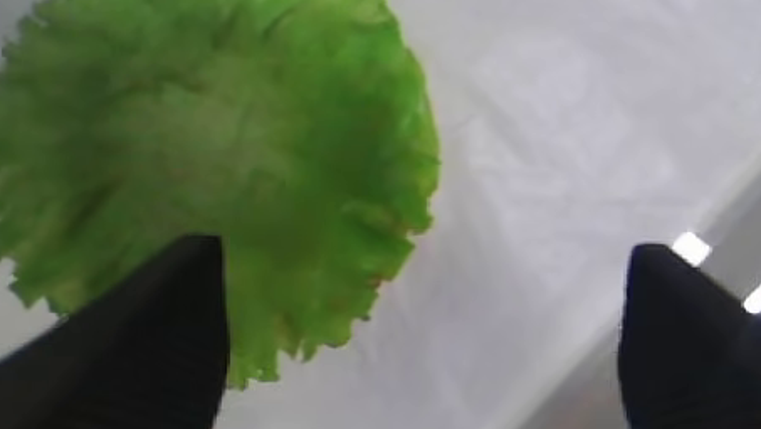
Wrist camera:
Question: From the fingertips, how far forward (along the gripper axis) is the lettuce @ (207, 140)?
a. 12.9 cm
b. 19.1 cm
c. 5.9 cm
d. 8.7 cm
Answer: d

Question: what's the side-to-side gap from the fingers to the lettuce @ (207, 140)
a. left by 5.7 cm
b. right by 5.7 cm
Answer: a

